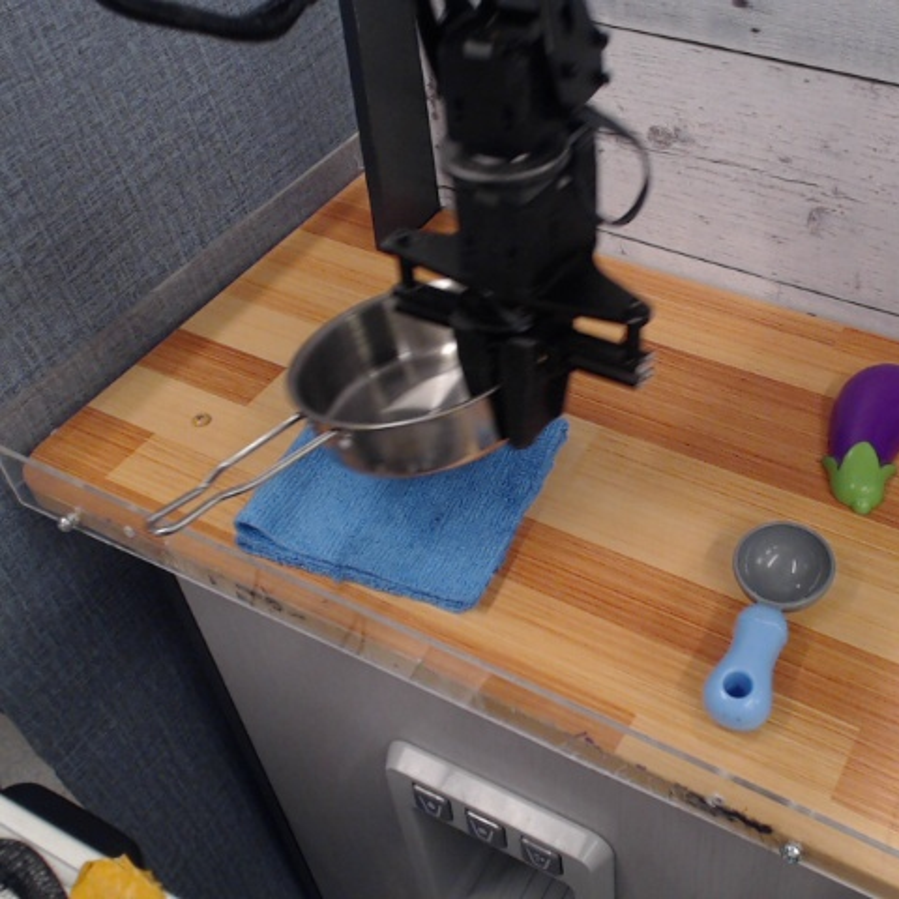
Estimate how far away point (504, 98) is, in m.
0.329
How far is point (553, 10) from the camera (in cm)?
30.8
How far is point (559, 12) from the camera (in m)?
0.312
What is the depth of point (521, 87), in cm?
32.4
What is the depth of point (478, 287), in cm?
37.4
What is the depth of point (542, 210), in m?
0.358
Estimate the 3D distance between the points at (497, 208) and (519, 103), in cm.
3.7
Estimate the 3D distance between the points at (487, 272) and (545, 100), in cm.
6.1
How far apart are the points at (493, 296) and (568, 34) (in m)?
0.088
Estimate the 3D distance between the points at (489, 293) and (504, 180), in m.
0.046
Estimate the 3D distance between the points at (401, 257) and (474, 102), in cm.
8.3
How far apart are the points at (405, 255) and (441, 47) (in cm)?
9.0
